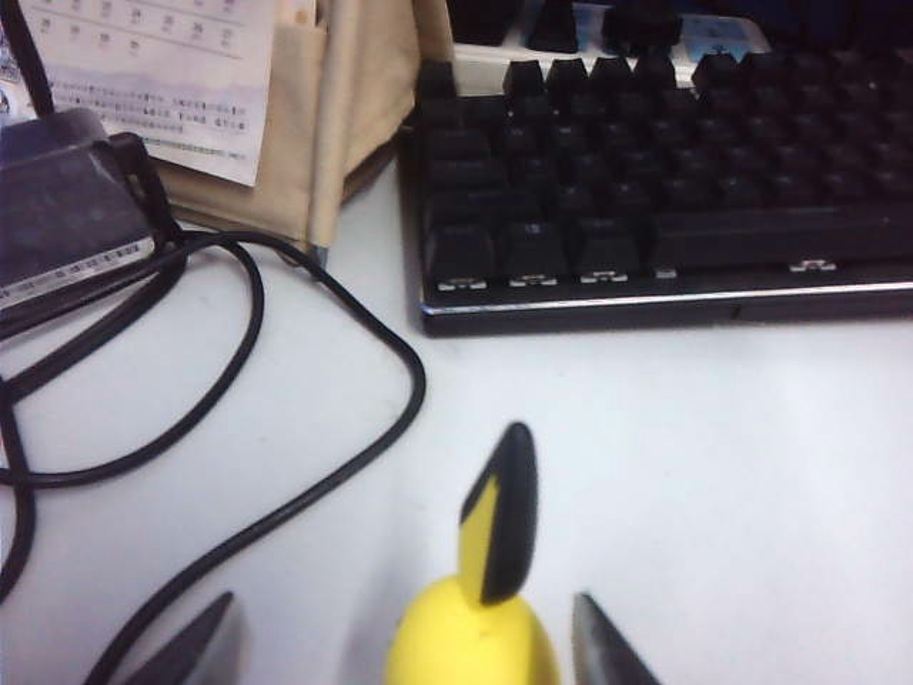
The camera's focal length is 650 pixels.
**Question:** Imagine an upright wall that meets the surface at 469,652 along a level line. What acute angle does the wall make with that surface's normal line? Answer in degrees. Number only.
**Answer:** 9

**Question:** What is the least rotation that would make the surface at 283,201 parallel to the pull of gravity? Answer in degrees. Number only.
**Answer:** 22

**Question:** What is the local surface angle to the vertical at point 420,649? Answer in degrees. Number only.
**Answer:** 49

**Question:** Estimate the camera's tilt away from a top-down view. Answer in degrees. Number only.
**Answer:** 46

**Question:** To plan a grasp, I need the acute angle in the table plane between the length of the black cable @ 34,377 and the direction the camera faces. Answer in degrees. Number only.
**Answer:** 26

